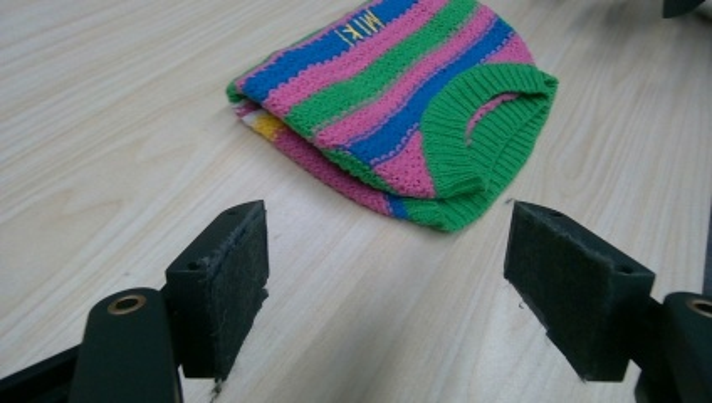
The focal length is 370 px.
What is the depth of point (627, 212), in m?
0.187
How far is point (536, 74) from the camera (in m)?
0.216
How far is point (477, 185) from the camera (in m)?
0.167
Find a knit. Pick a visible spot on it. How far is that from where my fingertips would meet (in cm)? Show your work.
Where the fingertips would meet: at (387, 225), depth ≈ 11.4 cm
Knit: at (402, 101), depth ≈ 19.0 cm
Forward = object depth - fingertip depth = 19.0 - 11.4 = 7.6 cm
Right of the fingertips ≈ 1.4 cm
Down from the fingertips ≈ -6.0 cm
Total distance = √(forward² + right² + down²) = √(7.6² + 1.4² + (-6.0)²) = 9.8 cm
